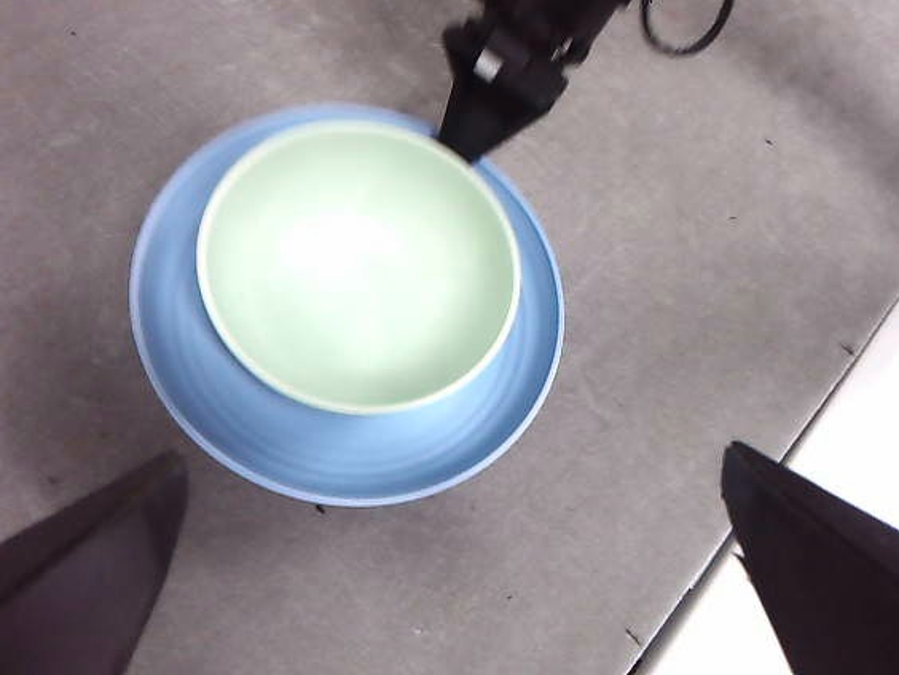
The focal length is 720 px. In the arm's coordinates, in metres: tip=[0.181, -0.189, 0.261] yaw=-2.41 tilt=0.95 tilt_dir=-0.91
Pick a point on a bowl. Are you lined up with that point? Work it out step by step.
Bowl: pixel (359, 265)
Where the gripper would land if lowered vertically: (410, 660)
Gap right in the picture ≈ -0.033 m
Gap up in the picture ≈ 0.167 m
Picture right, in the arm's axes = (cos(yaw), sin(yaw)) = (cos(-2.41), sin(-2.41)) = (-0.744, -0.668)
Picture up, in the arm's axes = (-sin(yaw), cos(yaw)) = (0.668, -0.744)
Move = gap right · picture right + gap up · picture up = -0.033 · (-0.744, -0.668) + 0.167 · (0.668, -0.744) = (0.136, -0.102) m
New position = tip + move = (0.181, -0.189) + (0.136, -0.102) = (0.317, -0.291) m
Length of the move = √(0.136² + (-0.102)²) = 0.170 m
Lined up (within 0.02 m)? 0.170 ≥ 0.02, so no
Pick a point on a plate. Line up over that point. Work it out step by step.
Plate: pixel (416, 460)
Where the gripper would land if lowered vertically: (410, 660)
Gap right in the picture ≈ -0.002 m
Gap up in the picture ≈ 0.073 m
Picture right, in the arm's axes = (cos(yaw), sin(yaw)) = (cos(-2.41), sin(-2.41)) = (-0.744, -0.668)
Picture up, in the arm's axes = (-sin(yaw), cos(yaw)) = (0.668, -0.744)
Move = gap right · picture right + gap up · picture up = -0.002 · (-0.744, -0.668) + 0.073 · (0.668, -0.744) = (0.050, -0.053) m
New position = tip + move = (0.181, -0.189) + (0.050, -0.053) = (0.231, -0.242) m
Length of the move = √(0.050² + (-0.053)²) = 0.073 m
Lined up before the move (within 0.02 m)? 0.073 ≥ 0.02, so no
